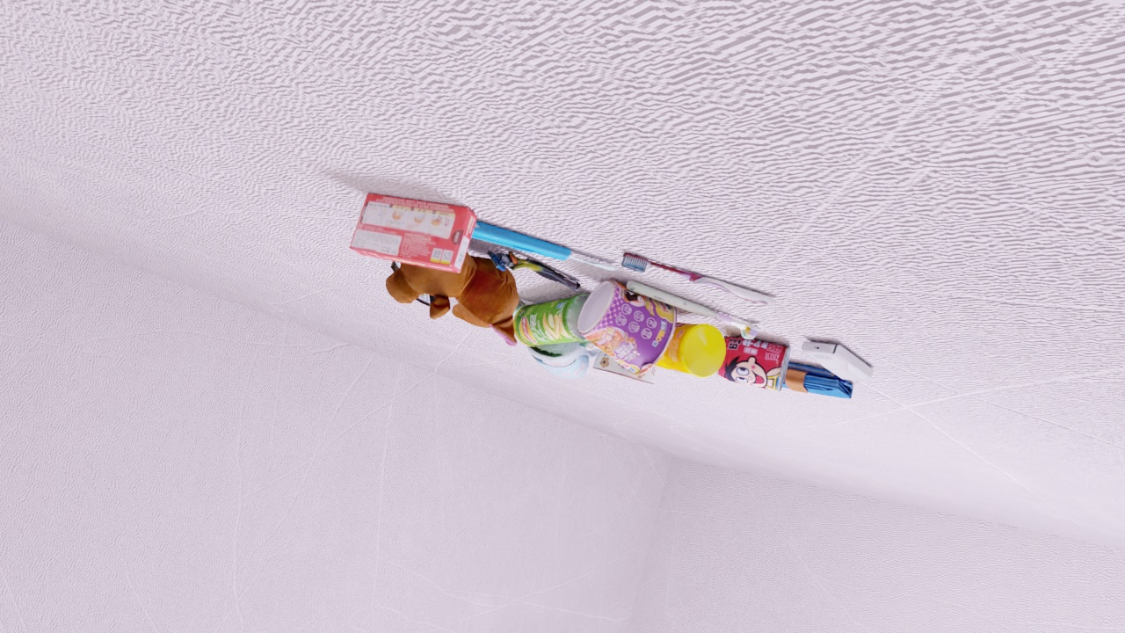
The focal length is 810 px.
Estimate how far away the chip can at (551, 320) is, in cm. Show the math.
Edge pixels: (513, 318), (580, 312)
Real size across the view ≈ 10.5 cm
Size in pixels = √((580 − 513)² + (318 − 312)²) = 67 px
Distance = focal length × real size ÷ size in pixels = 810 × 10.5 ÷ 67 = 126.9 cm
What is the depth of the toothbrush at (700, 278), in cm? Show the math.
Edge pixels: (623, 258), (769, 302)
Real size across the view ≈ 17.7 cm
Size in pixels = √((769 − 623)² + (302 − 258)²) = 152 px
Distance = focal length × real size ÷ size in pixels = 810 × 17.7 ÷ 152 = 94.3 cm
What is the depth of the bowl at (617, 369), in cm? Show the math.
Edge pixels: (593, 359), (652, 375)
Real size across the view ≈ 10.8 cm
Size in pixels = √((652 − 593)² + (375 − 359)²) = 61 px
Distance = focal length × real size ÷ size in pixels = 810 × 10.8 ÷ 61 = 143.4 cm
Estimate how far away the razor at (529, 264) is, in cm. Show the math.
Edge pixels: (489, 256), (579, 281)
Real size across the view ≈ 12.6 cm
Size in pixels = √((579 − 489)² + (281 − 256)²) = 93 px
Distance = focal length × real size ÷ size in pixels = 810 × 12.6 ÷ 93 = 109.7 cm
